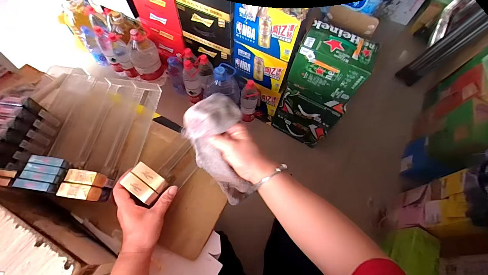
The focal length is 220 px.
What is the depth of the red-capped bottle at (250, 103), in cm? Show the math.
Edges: (253, 81), (243, 120)
Real size ≈ 21.2 cm
Size in the image = √((253 - 243)² + (120 - 81)²) = 40 px
Depth = focal length · real size / size in the image = 220 · 21.2 / 40 = 116.6 cm
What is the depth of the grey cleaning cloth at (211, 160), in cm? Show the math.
Edges: (202, 100), (244, 198)
Real size ≈ 20.3 cm
Size in the image = √((244 - 202)² + (198 - 100)²) = 107 px
Depth = focal length · real size / size in the image = 220 · 20.3 / 107 = 41.7 cm
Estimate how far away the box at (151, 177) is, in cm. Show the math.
Edges: (135, 165), (164, 189)
Real size ≈ 6.6 cm
Size in the image = √((164 - 135)² + (189 - 165)²) = 38 px
Depth = focal length · real size / size in the image = 220 · 6.6 / 38 = 38.2 cm
